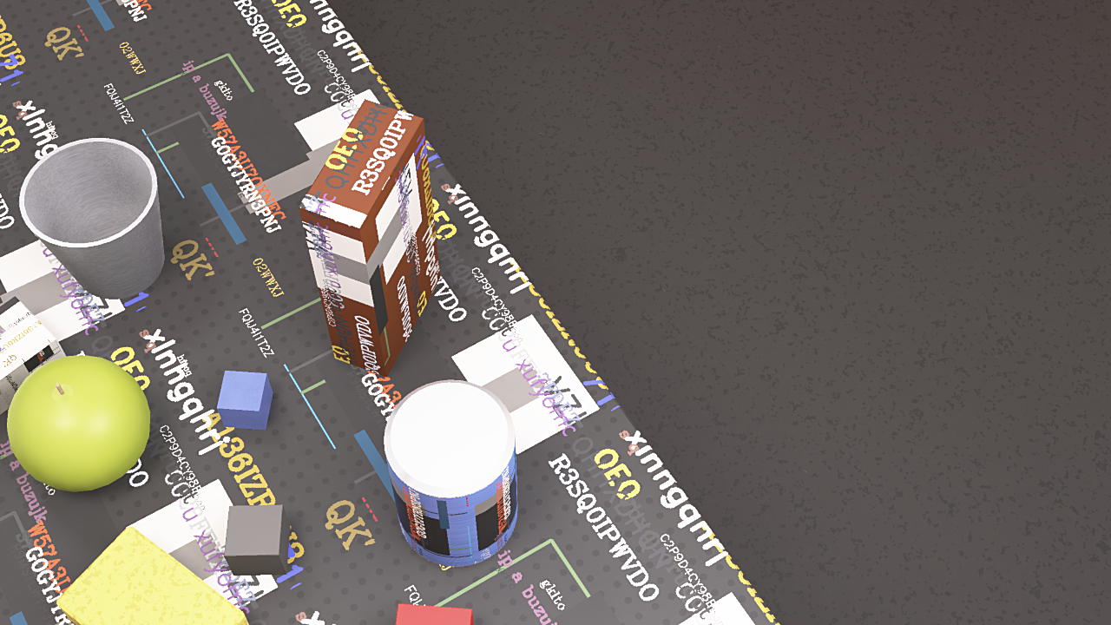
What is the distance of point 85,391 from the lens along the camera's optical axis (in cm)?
87.2

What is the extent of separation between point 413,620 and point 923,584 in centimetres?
106.7

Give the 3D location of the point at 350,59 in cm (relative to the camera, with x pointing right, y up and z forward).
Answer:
(-15.6, 19.2, 111.0)

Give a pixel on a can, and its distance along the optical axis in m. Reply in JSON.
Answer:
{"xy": [453, 471], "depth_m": 0.809}

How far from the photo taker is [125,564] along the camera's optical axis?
2.827 feet

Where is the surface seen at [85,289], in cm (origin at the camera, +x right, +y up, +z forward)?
(-32.0, 1.6, 99.5)

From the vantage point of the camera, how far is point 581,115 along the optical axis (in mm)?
2136

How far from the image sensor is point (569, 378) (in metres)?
0.967

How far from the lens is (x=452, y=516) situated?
0.827m

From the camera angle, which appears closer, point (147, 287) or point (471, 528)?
point (471, 528)

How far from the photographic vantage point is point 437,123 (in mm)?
2126

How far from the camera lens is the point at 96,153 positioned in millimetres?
970

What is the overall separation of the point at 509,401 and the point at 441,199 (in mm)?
171

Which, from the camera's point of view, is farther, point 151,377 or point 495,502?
point 151,377

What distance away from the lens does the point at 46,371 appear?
2.898ft

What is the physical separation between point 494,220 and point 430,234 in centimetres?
108.8

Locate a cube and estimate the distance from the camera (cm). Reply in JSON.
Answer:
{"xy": [257, 540], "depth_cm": 87.0}

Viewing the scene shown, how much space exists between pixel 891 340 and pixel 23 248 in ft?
4.054

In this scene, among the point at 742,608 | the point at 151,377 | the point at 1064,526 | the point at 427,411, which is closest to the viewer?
the point at 427,411
